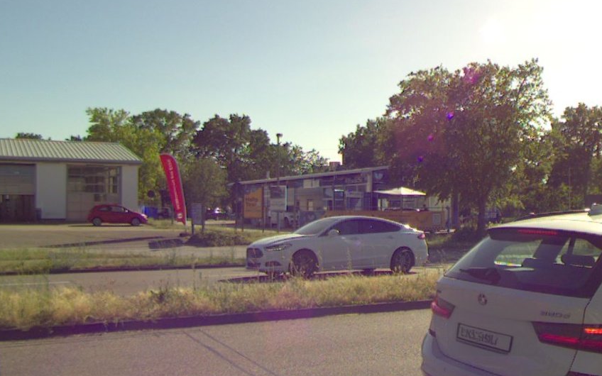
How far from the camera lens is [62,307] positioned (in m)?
8.45

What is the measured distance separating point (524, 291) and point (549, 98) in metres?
31.2

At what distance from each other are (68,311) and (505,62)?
28.4 metres

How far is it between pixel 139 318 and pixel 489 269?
5672 millimetres

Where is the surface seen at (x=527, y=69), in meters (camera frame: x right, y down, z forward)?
(10.95, -5.51, 32.77)

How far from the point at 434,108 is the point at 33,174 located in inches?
1311

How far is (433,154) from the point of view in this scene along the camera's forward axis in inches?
1223

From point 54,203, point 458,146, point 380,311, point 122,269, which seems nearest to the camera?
point 380,311

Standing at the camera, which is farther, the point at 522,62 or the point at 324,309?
the point at 522,62

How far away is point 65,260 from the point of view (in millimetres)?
20242

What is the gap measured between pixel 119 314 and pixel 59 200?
49.1 meters

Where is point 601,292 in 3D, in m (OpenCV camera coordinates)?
(1.47, 0.49, 3.25)

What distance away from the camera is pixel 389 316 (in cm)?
881

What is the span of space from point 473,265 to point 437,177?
2881cm

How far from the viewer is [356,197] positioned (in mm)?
43996

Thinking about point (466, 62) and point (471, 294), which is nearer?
point (471, 294)

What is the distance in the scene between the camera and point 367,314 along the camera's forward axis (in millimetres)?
8992

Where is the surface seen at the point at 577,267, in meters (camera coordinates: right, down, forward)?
(1.41, 0.38, 3.41)

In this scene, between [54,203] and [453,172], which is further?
[54,203]

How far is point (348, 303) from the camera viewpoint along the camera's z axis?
9.57 meters

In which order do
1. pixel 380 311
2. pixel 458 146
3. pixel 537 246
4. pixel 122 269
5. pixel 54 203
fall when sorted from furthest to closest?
1. pixel 54 203
2. pixel 458 146
3. pixel 122 269
4. pixel 380 311
5. pixel 537 246

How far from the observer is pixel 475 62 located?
3208cm

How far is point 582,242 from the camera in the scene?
3423 mm
